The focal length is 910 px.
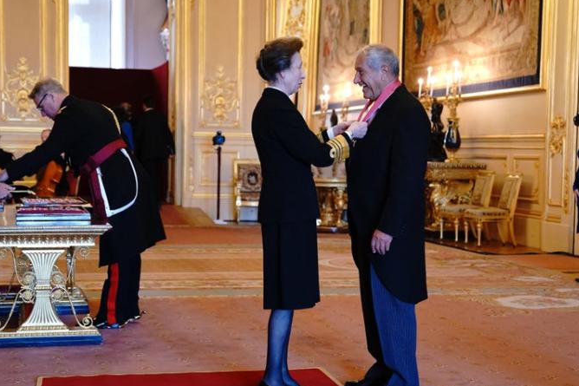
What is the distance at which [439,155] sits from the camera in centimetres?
1099

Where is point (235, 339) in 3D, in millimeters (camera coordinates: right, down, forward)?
(-301, 815, 5062)

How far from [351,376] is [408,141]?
1.27 metres

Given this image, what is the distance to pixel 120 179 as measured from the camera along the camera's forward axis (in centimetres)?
514

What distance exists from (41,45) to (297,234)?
36.6 feet

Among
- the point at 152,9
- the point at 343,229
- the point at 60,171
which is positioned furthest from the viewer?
the point at 152,9

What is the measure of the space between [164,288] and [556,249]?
182 inches

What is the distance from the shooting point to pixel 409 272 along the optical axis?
3720 millimetres

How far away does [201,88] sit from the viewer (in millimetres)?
14354

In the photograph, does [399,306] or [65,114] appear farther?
[65,114]

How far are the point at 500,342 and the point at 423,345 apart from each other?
1.52 ft

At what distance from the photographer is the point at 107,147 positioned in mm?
5134

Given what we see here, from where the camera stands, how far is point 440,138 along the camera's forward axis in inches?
433

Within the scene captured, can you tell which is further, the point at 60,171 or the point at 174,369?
the point at 60,171

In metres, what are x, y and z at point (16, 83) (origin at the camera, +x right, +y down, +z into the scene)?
(-4.08, -1.63, 13.78)

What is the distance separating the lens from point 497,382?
4.18 metres

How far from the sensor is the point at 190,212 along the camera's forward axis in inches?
522

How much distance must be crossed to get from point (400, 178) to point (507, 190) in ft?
22.4

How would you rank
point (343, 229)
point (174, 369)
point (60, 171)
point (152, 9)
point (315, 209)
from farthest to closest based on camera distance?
point (152, 9), point (343, 229), point (60, 171), point (174, 369), point (315, 209)

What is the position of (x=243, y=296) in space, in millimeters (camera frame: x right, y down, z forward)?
(-332, 739, 6530)

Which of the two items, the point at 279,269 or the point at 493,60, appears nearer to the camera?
the point at 279,269

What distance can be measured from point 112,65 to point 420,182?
18.9 meters

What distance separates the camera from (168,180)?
1593cm
